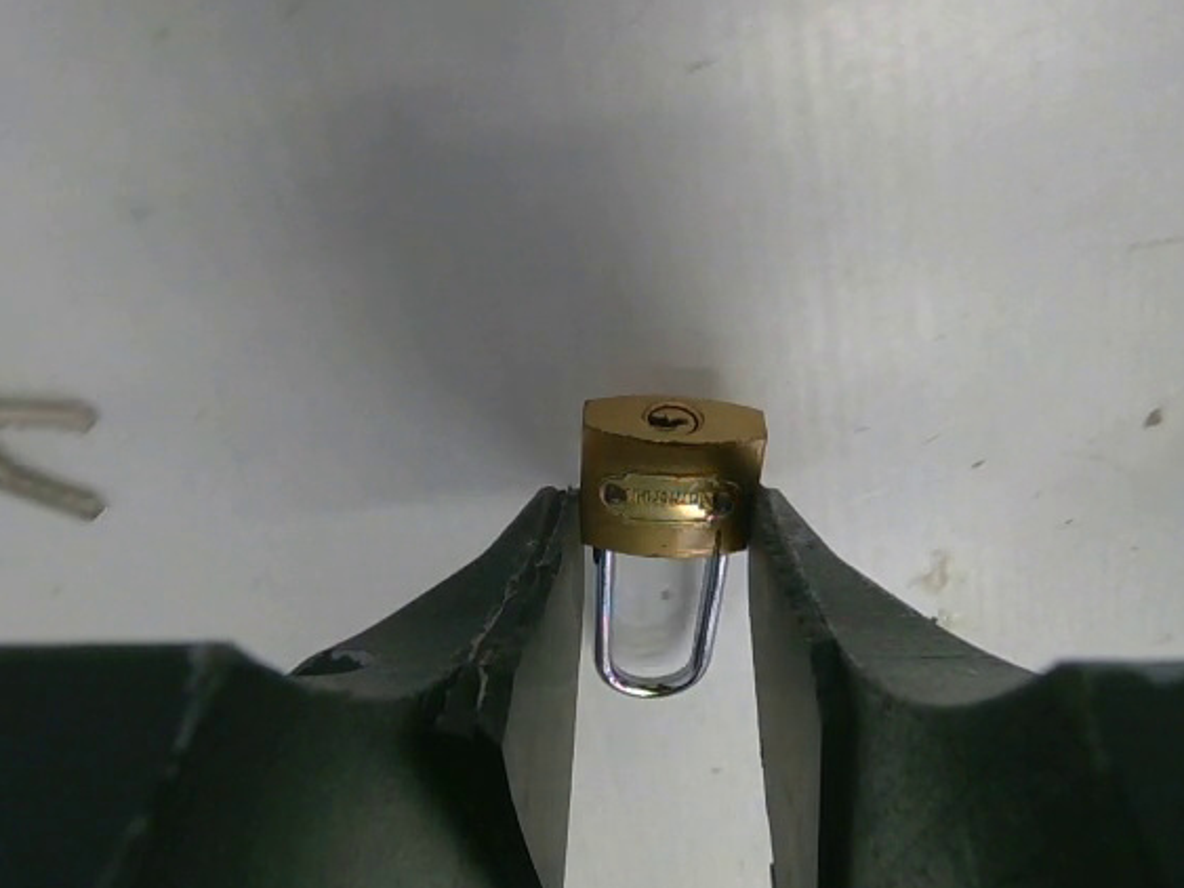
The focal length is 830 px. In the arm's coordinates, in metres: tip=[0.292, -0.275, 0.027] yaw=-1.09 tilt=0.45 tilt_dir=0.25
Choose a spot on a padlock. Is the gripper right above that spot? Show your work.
Padlock: pixel (671, 466)
Where the gripper would land: (670, 505)
Gap right in the image ≈ -0.001 m
Gap up in the image ≈ 0.015 m
Image right, in the arm's axes = (cos(yaw), sin(yaw)) = (cos(-1.09), sin(-1.09)) = (0.462, -0.887)
Image up, in the arm's axes = (-sin(yaw), cos(yaw)) = (0.887, 0.462)
Move = gap right × image right + gap up × image up = -0.001 × (0.462, -0.887) + 0.015 × (0.887, 0.462) = (0.013, 0.008) m
Goal = tip + move = (0.292, -0.275) + (0.013, 0.008) = (0.305, -0.267) m
Length of the move = √(0.013² + 0.008²) = 0.015 m
Lined up (within 0.02 m)? 0.015 < 0.02, so yes
